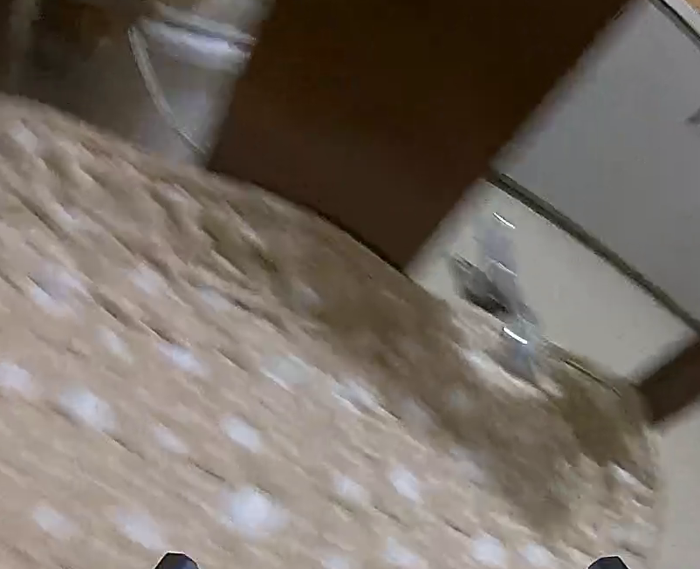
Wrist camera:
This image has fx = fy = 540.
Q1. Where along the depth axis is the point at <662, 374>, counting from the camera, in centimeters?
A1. 21.4 cm.

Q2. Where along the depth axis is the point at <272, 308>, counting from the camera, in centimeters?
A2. 18.2 cm.

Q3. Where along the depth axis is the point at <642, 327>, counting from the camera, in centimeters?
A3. 133.5 cm.

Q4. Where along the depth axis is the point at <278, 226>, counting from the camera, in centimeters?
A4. 18.0 cm.

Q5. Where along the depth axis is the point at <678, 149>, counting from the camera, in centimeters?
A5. 126.8 cm.

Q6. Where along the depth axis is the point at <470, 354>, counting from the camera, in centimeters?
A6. 20.9 cm.

